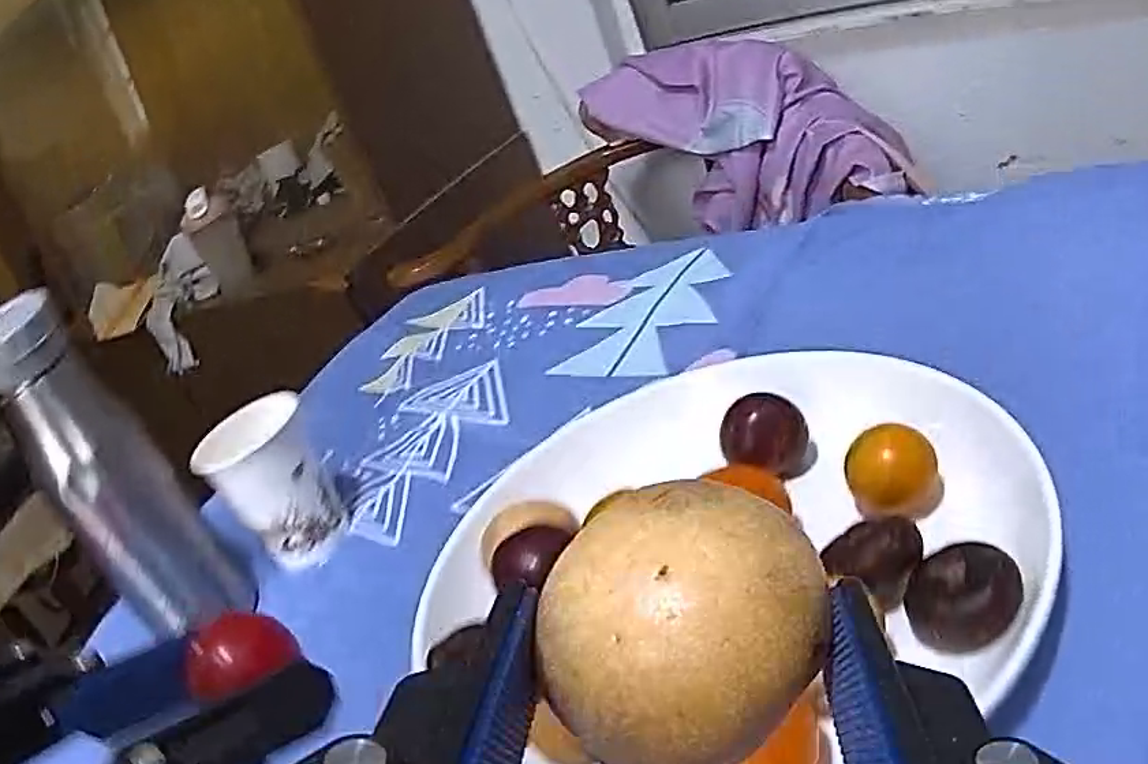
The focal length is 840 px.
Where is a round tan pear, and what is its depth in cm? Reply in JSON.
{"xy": [680, 641], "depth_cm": 10.3}
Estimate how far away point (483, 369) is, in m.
0.570
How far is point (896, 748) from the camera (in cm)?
7.9
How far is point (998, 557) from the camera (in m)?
0.268
